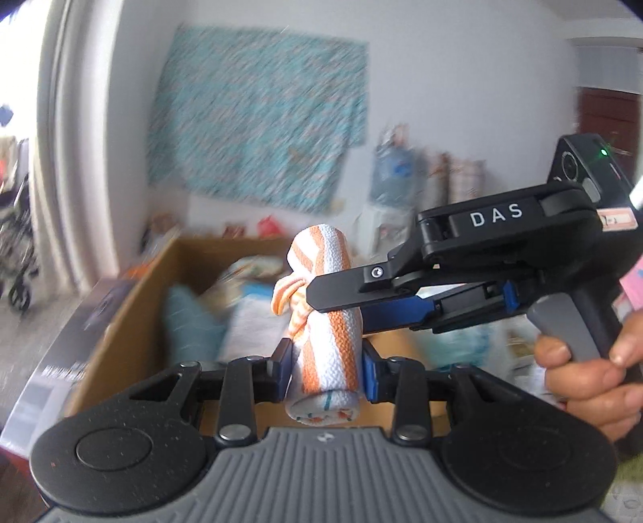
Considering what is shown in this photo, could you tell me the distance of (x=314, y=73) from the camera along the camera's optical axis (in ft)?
5.17

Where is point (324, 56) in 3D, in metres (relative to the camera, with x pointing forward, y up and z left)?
(1.537, 1.355, 0.019)

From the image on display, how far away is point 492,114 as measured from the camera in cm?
172.8

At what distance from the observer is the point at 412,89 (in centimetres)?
166.0

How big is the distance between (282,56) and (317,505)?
2031 mm

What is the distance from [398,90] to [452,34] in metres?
0.67

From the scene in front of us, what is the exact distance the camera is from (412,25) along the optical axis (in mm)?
1464

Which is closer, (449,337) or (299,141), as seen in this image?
(449,337)

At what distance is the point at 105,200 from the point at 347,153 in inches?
56.97

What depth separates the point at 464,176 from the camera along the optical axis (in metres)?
1.77

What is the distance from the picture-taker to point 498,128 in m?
1.77

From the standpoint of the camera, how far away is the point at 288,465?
0.05m

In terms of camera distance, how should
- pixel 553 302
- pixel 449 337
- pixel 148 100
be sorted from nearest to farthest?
1. pixel 553 302
2. pixel 449 337
3. pixel 148 100

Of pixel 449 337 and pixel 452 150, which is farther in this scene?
pixel 452 150

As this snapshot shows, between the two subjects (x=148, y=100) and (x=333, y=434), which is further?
(x=148, y=100)

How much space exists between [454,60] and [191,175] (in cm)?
193.5

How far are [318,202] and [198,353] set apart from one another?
1.68 meters

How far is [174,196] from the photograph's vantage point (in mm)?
1761

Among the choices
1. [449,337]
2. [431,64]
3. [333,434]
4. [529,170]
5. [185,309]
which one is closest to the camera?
[333,434]

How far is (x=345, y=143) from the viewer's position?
5.835 feet

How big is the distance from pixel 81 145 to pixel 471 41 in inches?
98.93

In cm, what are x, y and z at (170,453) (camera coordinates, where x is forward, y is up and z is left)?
(4.9, -3.8, 3.3)

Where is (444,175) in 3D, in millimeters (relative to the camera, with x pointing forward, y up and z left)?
(1793, 645, -760)
